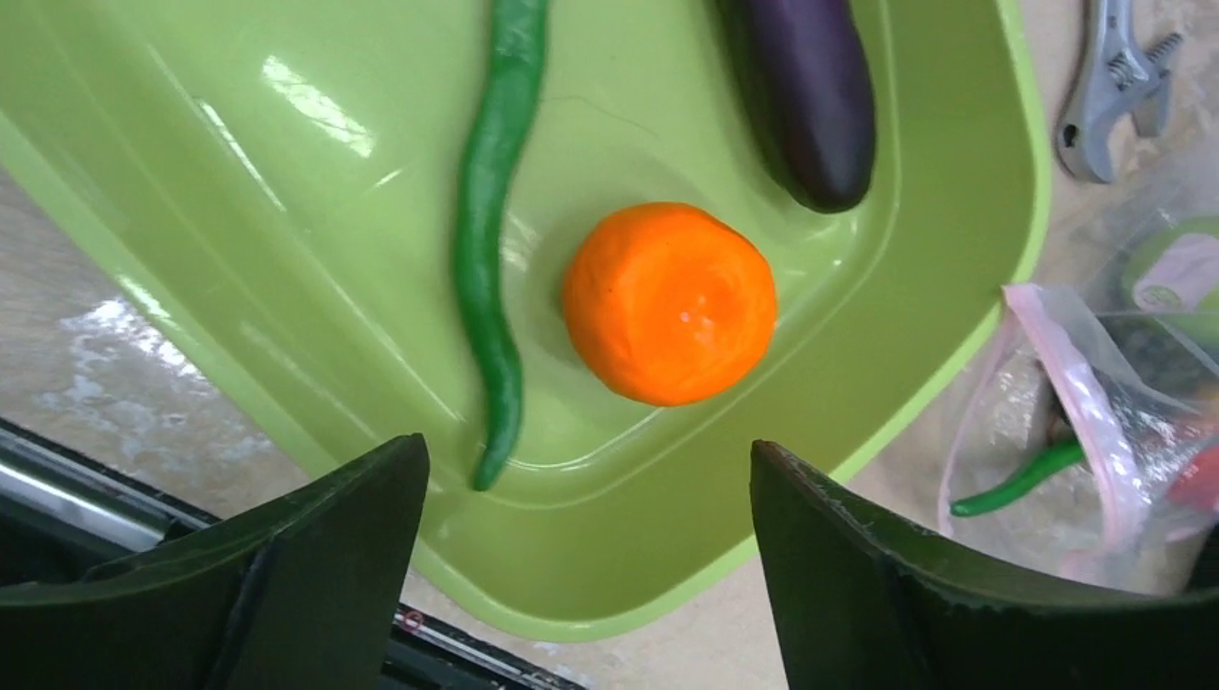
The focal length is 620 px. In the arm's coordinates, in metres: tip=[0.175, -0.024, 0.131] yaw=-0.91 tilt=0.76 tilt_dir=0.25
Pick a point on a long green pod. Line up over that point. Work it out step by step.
Long green pod: pixel (500, 381)
Spot straight below the gripper: (503, 369)
Offset right in the picture ≈ -0.001 m
Offset up in the picture ≈ -0.005 m
Picture right, in the arm's axes = (cos(yaw), sin(yaw)) = (cos(-0.91), sin(-0.91)) = (0.614, -0.790)
Picture up, in the arm's axes = (-sin(yaw), cos(yaw)) = (0.790, 0.614)
Move = offset right × picture right + offset up × picture up = -0.001 × (0.614, -0.790) + (-0.005) × (0.790, 0.614) = (-0.005, -0.002) m
Goal = tip + move = (0.175, -0.024) + (-0.005, -0.002) = (0.170, -0.026) m
Distance to move = √((-0.005)² + (-0.002)²) = 0.005 m
Lined up already (within 0.02 m)? 0.005 < 0.02, so yes
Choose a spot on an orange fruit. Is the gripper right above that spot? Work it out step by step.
Orange fruit: pixel (670, 305)
Spot straight below the gripper: (503, 369)
Offset right in the picture ≈ 0.051 m
Offset up in the picture ≈ 0.028 m
Picture right, in the arm's axes = (cos(yaw), sin(yaw)) = (cos(-0.91), sin(-0.91)) = (0.614, -0.790)
Picture up, in the arm's axes = (-sin(yaw), cos(yaw)) = (0.790, 0.614)
Move = offset right × picture right + offset up × picture up = 0.051 × (0.614, -0.790) + 0.028 × (0.790, 0.614) = (0.053, -0.023) m
Goal = tip + move = (0.175, -0.024) + (0.053, -0.023) = (0.228, -0.047) m
Distance to move = √(0.053² + (-0.023)²) = 0.058 m
Lined up (within 0.02 m)? 0.058 ≥ 0.02, so no
